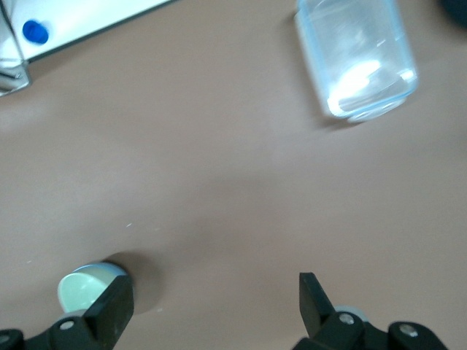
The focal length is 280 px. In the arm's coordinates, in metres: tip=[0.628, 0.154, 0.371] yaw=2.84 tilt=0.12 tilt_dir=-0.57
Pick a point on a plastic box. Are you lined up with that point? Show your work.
Plastic box: pixel (356, 57)
Going straight down, the gripper lands at: (251, 190)
Gap right in the image: about 0.179 m
Gap up in the image: about 0.227 m
Image right, in the arm's axes = (cos(yaw), sin(yaw)) = (cos(2.84), sin(2.84)) = (-0.955, 0.297)
Image up, in the arm's axes = (-sin(yaw), cos(yaw)) = (-0.297, -0.955)
Move = gap right * image right + gap up * image up = 0.179 * (-0.955, 0.297) + 0.227 * (-0.297, -0.955) = (-0.238, -0.164) m
New position = tip + move = (0.628, 0.154) + (-0.238, -0.164) = (0.390, -0.010) m
Distance to move = sqrt((-0.238)^2 + (-0.164)^2) = 0.289 m
Lined up (within 0.02 m)? 0.289 >= 0.02, so no
